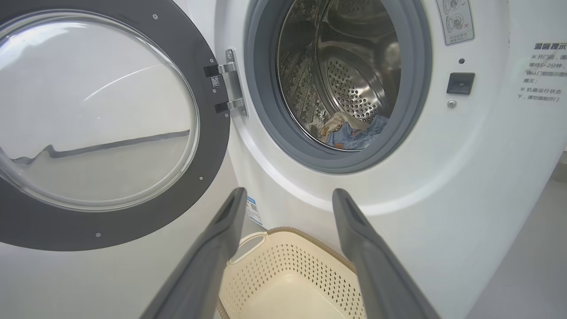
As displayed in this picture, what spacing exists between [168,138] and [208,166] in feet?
0.342

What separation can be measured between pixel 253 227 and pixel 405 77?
2.056ft

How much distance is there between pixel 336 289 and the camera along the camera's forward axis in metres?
0.477

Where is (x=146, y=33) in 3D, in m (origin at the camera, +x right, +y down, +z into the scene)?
(-0.232, -0.247, 0.362)

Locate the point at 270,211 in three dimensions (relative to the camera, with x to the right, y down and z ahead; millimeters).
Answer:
(-33, 96, 612)

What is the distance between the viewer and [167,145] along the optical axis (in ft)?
1.459

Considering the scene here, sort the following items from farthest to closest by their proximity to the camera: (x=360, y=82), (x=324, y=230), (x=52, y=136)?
(x=360, y=82), (x=324, y=230), (x=52, y=136)

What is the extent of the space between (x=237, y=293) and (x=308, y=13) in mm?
762

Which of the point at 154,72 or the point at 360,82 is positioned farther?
the point at 360,82

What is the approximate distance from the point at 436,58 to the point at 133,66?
0.451m

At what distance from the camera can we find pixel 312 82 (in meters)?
0.717

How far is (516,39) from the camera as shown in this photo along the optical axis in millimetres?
169

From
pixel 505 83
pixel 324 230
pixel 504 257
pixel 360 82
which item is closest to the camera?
pixel 505 83

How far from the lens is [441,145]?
0.263m

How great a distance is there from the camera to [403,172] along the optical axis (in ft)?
1.029

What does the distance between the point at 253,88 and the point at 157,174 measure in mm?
267

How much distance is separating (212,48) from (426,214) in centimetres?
49.6

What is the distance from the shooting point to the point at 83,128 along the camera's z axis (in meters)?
0.356

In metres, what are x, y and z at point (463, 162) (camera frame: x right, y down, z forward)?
(0.207, -0.017, 0.243)

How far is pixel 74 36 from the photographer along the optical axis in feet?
1.026

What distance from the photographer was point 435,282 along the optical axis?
1.126 ft

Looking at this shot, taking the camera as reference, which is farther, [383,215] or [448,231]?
[383,215]
